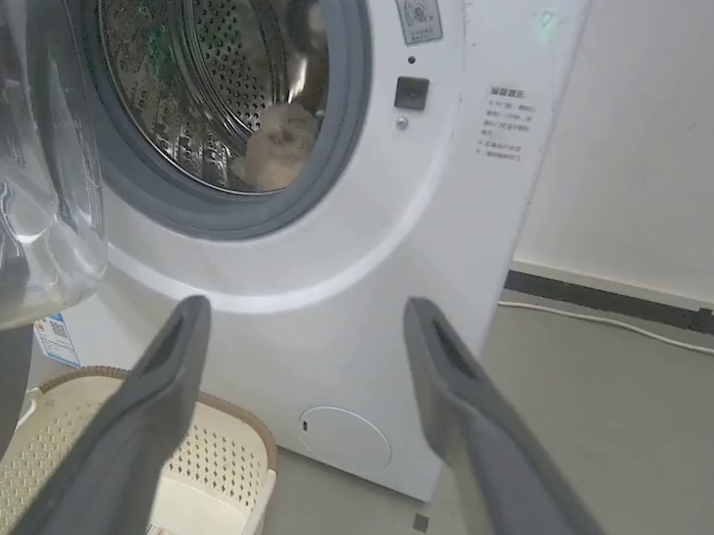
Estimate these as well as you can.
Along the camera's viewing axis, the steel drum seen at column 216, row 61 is 779 mm out.
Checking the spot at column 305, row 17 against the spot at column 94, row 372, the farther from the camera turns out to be the spot at column 305, row 17.
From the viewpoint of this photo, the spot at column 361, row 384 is 504 mm away.
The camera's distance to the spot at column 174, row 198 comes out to 509 mm.
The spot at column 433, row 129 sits 369 mm from the camera.
